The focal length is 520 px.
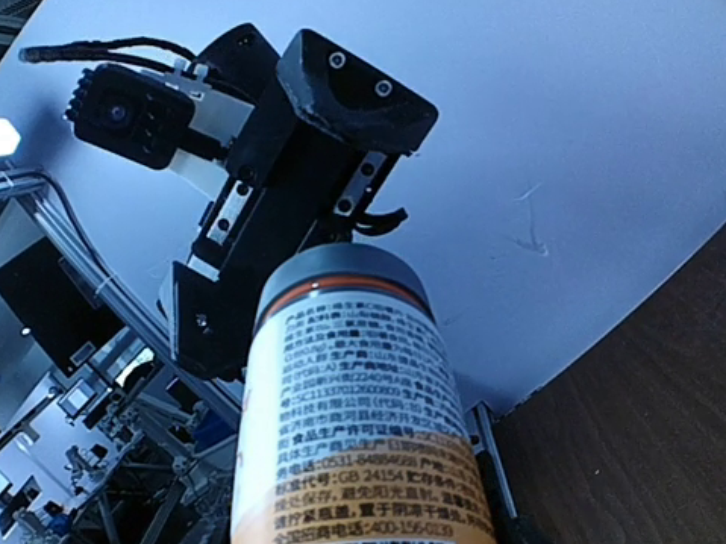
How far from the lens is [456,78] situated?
627 mm

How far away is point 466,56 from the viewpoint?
2.028 ft

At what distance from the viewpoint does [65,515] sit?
9.163 feet

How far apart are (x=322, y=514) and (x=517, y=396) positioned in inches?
29.19

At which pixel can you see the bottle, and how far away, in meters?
(366, 456), 0.080 meters

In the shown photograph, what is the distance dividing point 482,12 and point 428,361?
24.60 inches

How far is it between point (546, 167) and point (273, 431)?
64.6 centimetres

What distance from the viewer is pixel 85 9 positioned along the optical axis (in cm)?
60.8

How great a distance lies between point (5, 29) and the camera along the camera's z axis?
6.016 ft

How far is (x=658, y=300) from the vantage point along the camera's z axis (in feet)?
2.005

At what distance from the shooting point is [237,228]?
23.2 cm

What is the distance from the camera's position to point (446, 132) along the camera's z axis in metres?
0.649

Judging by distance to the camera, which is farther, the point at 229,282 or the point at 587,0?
the point at 587,0

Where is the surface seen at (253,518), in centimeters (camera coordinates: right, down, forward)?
(-1.8, 4.1, 7.7)

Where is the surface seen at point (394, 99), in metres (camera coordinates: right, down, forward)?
(0.012, -0.066, 0.190)

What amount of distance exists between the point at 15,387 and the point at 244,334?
479.6 cm

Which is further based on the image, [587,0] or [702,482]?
[587,0]

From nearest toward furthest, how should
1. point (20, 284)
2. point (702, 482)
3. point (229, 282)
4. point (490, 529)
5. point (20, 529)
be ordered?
point (490, 529)
point (229, 282)
point (702, 482)
point (20, 284)
point (20, 529)
